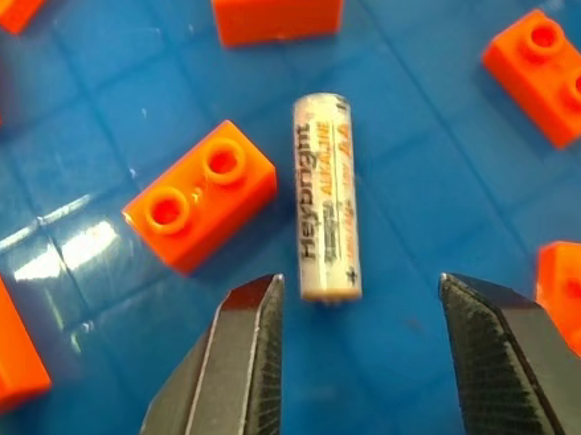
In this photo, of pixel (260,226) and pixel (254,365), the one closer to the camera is pixel (254,365).
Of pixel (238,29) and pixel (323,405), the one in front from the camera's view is pixel (323,405).
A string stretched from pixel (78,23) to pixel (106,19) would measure 0.3 inches.
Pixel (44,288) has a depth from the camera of 5.1 inches.
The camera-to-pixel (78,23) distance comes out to 5.8 inches.
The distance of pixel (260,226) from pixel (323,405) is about 1.9 inches.
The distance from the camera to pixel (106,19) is 5.9 inches.
